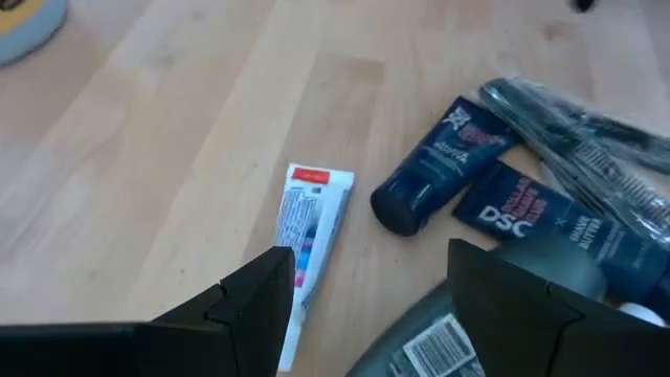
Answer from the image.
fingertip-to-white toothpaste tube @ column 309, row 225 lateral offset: 2.4 cm left
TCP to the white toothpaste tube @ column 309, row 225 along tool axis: 4.9 cm
